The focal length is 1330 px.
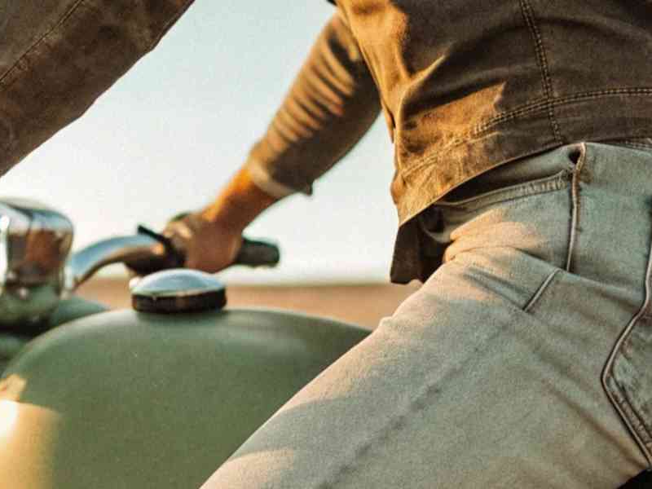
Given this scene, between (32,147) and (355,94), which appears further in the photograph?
(355,94)

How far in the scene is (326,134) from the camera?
2.12m

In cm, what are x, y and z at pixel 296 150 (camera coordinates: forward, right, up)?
(216, -5, 15)

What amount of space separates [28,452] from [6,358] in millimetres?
471

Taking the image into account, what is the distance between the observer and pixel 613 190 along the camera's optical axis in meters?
1.25

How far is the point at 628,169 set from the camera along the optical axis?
1.25 m

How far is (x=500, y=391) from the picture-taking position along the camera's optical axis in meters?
1.14

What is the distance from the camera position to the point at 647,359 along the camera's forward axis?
1.20m

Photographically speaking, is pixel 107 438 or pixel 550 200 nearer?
pixel 550 200

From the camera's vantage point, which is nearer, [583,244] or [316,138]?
[583,244]

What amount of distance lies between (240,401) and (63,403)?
0.76 feet

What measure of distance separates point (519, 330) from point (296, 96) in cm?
104

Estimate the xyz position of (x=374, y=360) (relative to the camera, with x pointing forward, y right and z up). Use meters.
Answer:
(1.17, 0.04, -0.10)

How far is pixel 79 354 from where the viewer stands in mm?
1655

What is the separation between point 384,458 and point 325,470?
5 centimetres

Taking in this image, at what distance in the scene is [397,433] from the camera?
1115 mm

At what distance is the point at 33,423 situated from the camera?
162cm

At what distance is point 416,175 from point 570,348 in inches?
12.5

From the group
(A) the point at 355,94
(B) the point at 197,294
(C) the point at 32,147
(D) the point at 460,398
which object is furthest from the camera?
(A) the point at 355,94

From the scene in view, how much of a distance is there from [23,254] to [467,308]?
41.4 inches

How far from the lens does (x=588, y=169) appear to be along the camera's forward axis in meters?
1.25

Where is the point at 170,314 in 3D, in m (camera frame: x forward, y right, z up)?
(1.73, -0.20, -0.09)

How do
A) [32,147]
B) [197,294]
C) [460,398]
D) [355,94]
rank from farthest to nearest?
[355,94], [197,294], [32,147], [460,398]
